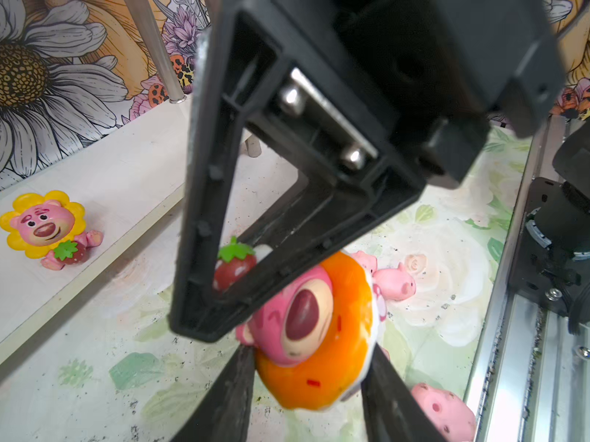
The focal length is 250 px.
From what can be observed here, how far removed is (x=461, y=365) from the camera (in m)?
0.230

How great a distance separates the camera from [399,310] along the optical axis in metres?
0.265

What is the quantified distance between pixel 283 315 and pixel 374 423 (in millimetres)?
45

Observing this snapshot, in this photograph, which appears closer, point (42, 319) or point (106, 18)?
point (42, 319)

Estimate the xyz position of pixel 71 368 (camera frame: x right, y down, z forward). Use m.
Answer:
(-0.223, 0.139, 0.267)

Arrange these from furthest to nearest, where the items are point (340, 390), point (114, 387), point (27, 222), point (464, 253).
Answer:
1. point (464, 253)
2. point (114, 387)
3. point (27, 222)
4. point (340, 390)

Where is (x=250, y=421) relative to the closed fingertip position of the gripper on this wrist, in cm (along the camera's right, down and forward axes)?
(-4.3, 11.5, 12.8)

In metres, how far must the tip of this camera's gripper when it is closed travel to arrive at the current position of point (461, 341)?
0.227

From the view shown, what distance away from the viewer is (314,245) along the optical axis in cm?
7.7

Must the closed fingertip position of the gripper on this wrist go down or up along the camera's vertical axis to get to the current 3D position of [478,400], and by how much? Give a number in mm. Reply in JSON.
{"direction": "down", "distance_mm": 100}

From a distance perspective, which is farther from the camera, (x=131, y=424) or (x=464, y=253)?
(x=464, y=253)

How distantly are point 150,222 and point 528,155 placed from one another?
1.881 ft

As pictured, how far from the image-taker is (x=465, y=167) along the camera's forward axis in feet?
0.197

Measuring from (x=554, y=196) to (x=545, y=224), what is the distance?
0.033m

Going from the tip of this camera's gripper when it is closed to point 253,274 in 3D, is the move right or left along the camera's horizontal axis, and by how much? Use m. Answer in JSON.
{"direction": "left", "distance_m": 0.018}

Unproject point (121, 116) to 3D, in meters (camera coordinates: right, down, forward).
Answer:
(-0.393, -0.224, 0.581)

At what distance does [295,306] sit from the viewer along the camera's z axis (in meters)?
0.082

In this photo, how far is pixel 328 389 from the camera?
7.8 cm

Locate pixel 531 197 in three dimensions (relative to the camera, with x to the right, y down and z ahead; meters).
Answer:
(0.329, -0.031, 0.325)

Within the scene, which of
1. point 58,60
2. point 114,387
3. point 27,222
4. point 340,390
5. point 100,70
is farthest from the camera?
point 100,70

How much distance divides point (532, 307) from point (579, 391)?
2.74 inches

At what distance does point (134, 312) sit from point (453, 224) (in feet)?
1.333

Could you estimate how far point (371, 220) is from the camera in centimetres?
7.4

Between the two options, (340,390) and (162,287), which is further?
(162,287)

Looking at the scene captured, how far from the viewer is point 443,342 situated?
0.796ft

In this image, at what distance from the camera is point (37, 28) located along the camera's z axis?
0.430m

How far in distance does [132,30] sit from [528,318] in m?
0.797
